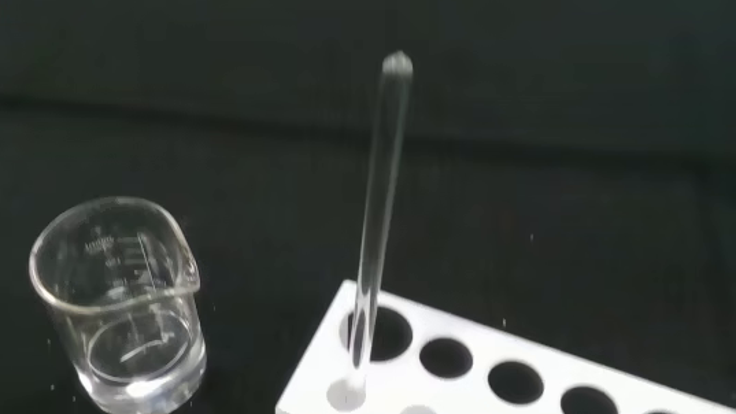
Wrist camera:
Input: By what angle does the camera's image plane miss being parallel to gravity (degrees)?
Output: Approx. 48°.
